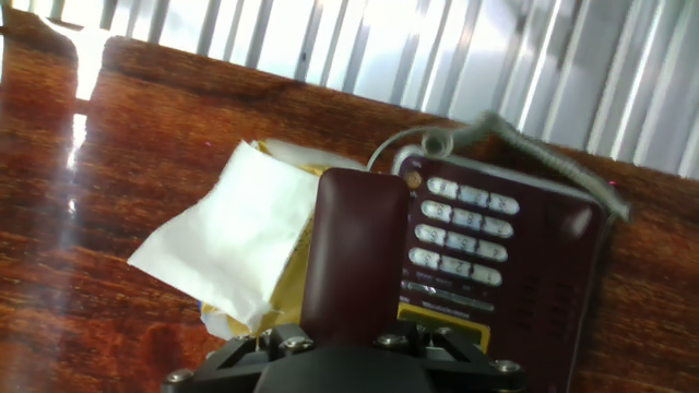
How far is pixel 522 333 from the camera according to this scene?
35.8 centimetres

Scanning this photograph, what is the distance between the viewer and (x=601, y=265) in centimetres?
40.3

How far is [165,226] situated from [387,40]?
220 mm

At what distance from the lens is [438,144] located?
1.286 ft

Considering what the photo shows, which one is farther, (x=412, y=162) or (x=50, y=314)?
(x=50, y=314)

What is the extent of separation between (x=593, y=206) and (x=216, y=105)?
30.0 centimetres

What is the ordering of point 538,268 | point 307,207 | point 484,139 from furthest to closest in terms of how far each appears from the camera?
point 484,139
point 538,268
point 307,207

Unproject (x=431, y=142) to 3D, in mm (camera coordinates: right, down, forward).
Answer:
(63, -39, 393)

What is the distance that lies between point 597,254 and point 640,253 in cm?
6.0

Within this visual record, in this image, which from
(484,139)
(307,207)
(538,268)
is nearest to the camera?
(307,207)

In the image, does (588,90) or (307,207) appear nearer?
(307,207)

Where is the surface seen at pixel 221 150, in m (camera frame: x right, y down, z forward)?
(-0.106, -0.034, 0.398)

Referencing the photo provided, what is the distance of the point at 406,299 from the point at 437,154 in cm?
11.0

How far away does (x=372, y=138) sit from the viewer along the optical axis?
15.61 inches

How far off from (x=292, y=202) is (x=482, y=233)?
0.147 m

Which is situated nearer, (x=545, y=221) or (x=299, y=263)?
(x=299, y=263)

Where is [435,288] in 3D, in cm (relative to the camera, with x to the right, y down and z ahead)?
(6.0, 7.1, 35.9)

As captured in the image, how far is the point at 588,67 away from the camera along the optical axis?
0.396 metres

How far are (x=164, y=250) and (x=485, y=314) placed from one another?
9.02 inches

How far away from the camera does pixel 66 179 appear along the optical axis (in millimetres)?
398

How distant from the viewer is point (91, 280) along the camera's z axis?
403mm

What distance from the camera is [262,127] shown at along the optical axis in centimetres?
39.7

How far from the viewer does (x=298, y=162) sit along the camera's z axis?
317mm
